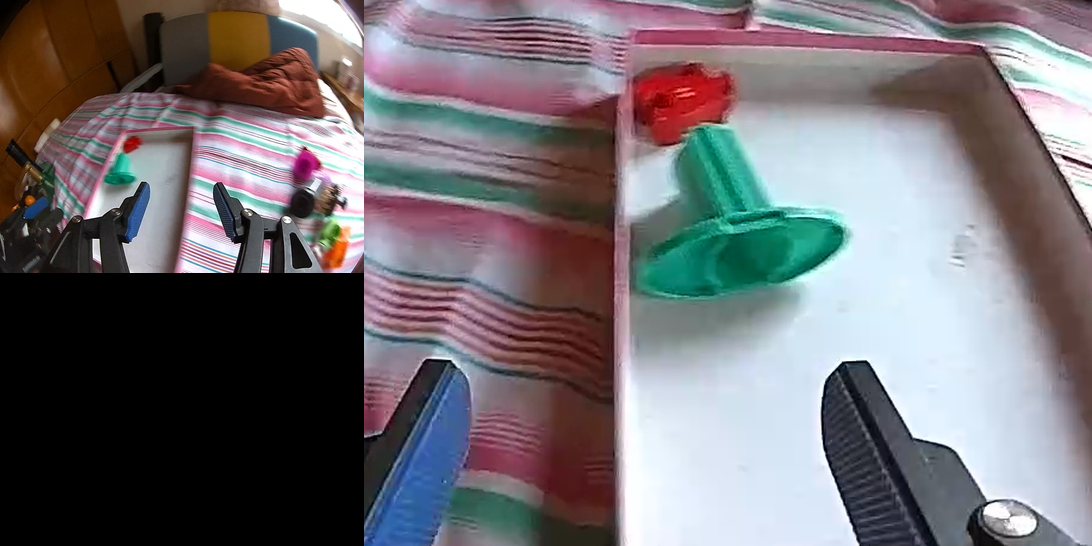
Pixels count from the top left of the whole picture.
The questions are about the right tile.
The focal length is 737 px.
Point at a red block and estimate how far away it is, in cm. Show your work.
Pixel: (682, 97)
Edges: (632, 110), (735, 96)
Span in pixels = √((735 - 632)² + (110 - 96)²) = 104 px
Real span ≈ 4.7 cm
Depth = focal length · real span / span in pixels = 737 · 4.7 / 104 = 33.3 cm
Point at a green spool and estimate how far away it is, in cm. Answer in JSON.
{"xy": [736, 233], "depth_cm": 24.5}
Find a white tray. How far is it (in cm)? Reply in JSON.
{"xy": [960, 298], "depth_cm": 26.4}
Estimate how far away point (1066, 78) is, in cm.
38.5
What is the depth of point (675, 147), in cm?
32.5
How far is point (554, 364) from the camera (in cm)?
24.5
